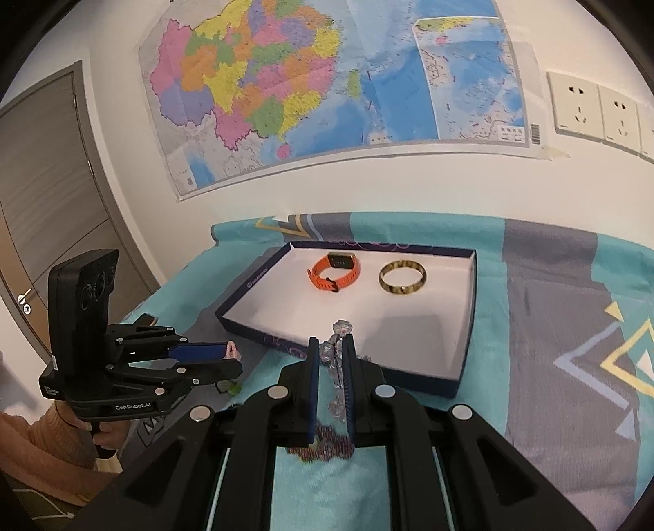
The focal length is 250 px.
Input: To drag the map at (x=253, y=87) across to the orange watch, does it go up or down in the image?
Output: down
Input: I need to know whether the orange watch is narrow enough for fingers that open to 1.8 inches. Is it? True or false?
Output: false
